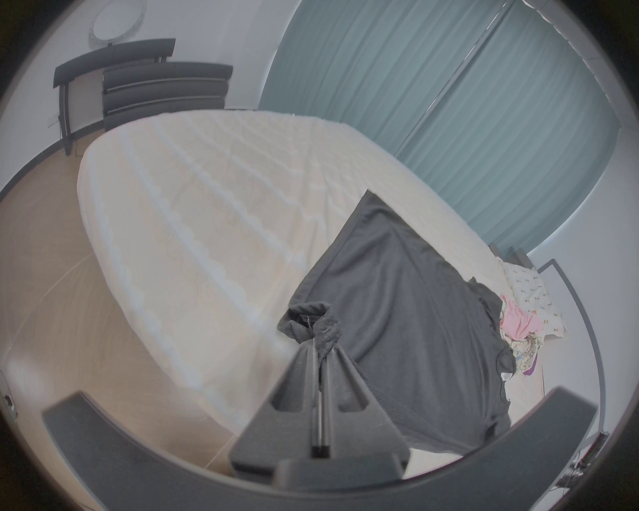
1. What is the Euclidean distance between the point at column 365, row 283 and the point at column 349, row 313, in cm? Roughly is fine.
It's about 5 cm.
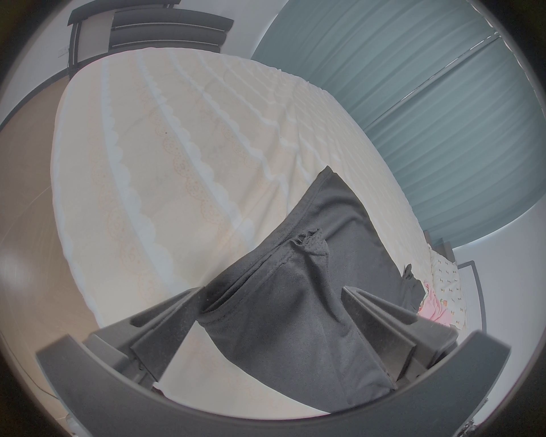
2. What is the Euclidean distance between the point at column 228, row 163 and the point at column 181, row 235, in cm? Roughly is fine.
It's about 10 cm.
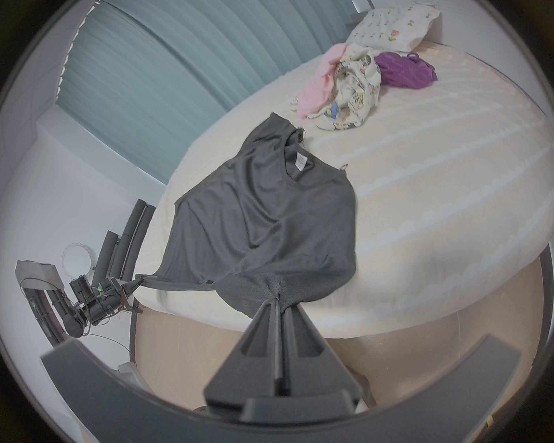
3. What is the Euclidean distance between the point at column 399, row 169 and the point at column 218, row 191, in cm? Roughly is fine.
It's about 42 cm.
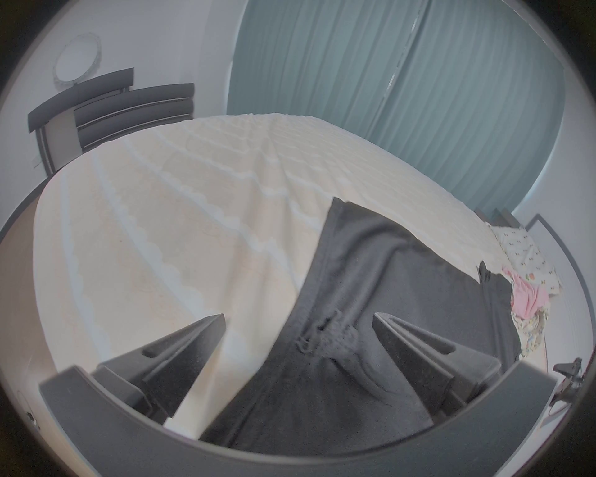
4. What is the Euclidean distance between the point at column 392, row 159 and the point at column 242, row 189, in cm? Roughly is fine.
It's about 90 cm.
